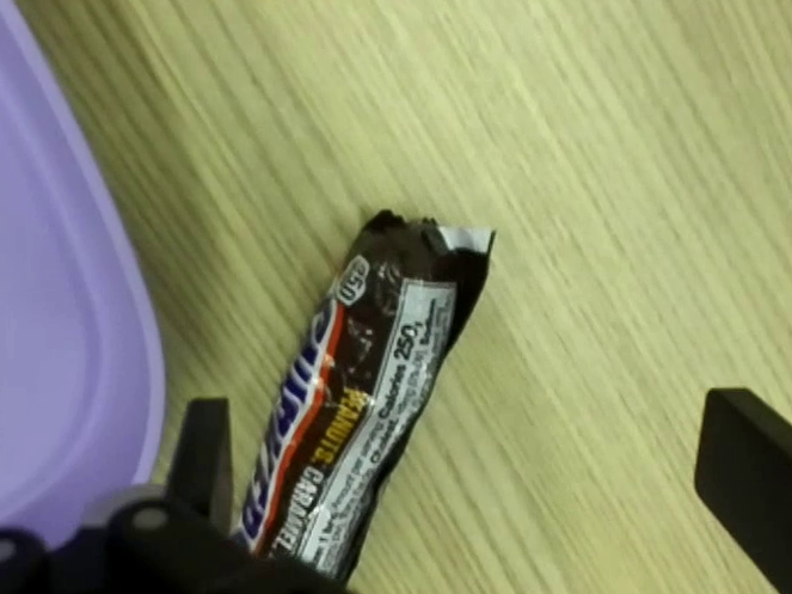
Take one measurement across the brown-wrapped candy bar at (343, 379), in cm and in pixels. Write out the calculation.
Actual size ~ 3.2 cm
Edges: (296, 357), (422, 415)
Size in the image = sqrt((422 - 296)**2 + (415 - 357)**2) = 139 px
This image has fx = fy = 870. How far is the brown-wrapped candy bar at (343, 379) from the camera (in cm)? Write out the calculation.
Distance from the camera = focal length * actual size / size in the image = 870 * 3.2 / 139 = 20.0 cm
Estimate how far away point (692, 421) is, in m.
0.232
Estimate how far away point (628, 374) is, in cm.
22.7
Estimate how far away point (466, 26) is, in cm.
20.4
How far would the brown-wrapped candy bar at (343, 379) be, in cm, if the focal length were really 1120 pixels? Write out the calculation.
Distance from the camera = focal length * actual size / size in the image = 1120 * 3.2 / 139 = 25.8 cm
